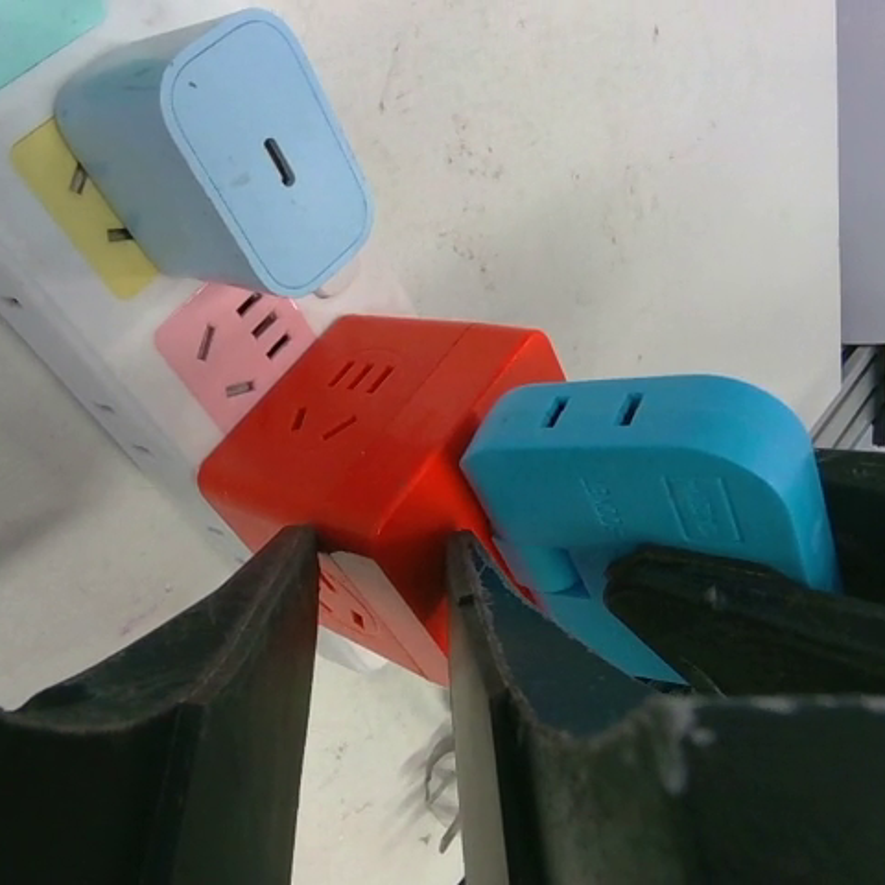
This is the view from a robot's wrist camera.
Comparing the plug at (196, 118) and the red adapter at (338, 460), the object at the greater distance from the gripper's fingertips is the plug.
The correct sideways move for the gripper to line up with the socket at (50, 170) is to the left.
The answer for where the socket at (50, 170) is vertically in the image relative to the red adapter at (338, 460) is up.
